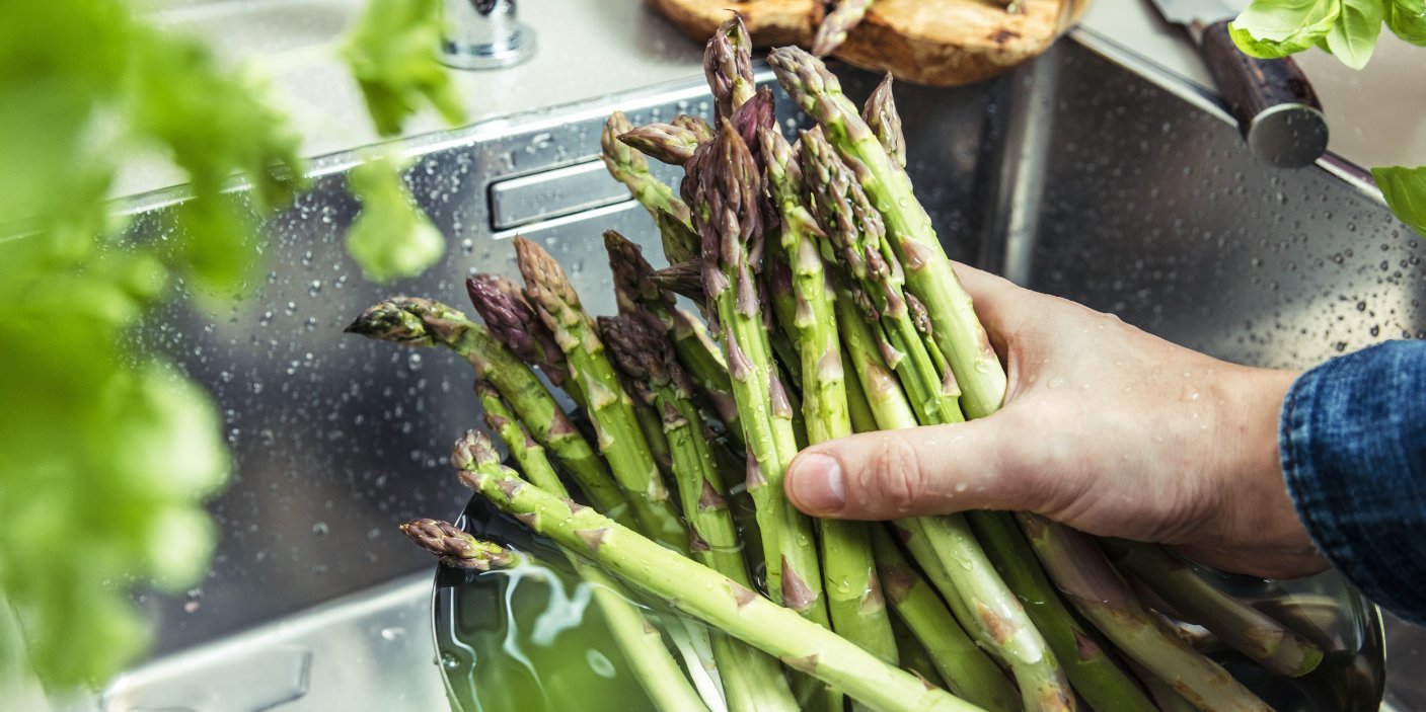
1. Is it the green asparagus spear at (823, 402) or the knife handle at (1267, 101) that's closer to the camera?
Going with the green asparagus spear.
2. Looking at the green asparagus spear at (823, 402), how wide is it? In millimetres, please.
My estimate is 12 mm.
